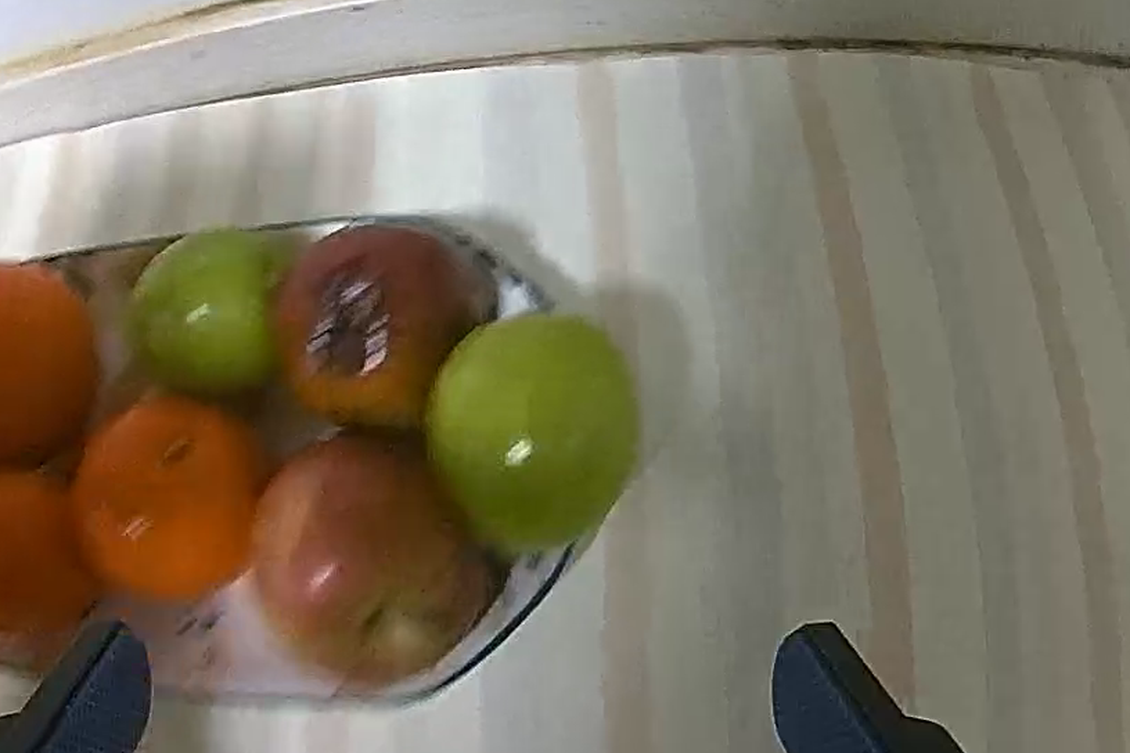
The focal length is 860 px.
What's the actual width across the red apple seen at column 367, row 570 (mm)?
around 54 millimetres
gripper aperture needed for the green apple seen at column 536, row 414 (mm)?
around 52 millimetres
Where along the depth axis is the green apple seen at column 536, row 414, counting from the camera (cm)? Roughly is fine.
around 20 centimetres
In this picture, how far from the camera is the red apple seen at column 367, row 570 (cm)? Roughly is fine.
around 20 centimetres
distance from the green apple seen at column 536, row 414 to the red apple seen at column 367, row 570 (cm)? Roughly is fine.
around 6 centimetres
